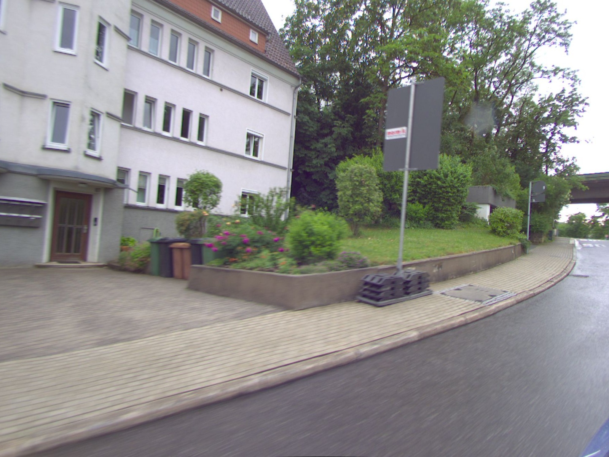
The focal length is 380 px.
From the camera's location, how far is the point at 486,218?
61.8 ft

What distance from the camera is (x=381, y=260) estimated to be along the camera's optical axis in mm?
7841

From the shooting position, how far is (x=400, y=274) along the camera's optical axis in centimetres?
712

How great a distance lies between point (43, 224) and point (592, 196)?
2797 inches

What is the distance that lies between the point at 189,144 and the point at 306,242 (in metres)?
11.2

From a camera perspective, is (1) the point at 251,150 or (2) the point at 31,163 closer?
(2) the point at 31,163

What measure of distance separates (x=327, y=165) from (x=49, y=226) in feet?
52.7

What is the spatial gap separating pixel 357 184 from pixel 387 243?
3188 millimetres

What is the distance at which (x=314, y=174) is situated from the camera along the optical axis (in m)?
22.6

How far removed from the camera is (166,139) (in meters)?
16.0

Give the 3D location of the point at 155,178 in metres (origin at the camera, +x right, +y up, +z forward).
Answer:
(-6.06, 1.98, 15.76)

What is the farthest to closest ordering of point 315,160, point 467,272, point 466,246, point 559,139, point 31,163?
point 559,139 → point 315,160 → point 31,163 → point 466,246 → point 467,272

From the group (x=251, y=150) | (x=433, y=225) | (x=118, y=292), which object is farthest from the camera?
(x=251, y=150)

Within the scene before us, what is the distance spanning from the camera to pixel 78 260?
12778 mm

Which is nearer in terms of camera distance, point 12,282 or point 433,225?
point 12,282

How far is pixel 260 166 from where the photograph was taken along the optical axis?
64.5 ft

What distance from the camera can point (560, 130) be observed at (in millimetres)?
35881

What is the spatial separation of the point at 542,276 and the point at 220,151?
1389 cm

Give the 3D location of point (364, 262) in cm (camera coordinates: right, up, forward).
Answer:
(118, -63, 731)

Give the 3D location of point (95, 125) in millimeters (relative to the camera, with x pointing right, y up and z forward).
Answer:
(-7055, 3357, 13145)

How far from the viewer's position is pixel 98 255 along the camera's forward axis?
12923 millimetres

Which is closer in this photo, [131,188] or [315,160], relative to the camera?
[131,188]

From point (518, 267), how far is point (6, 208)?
1522cm
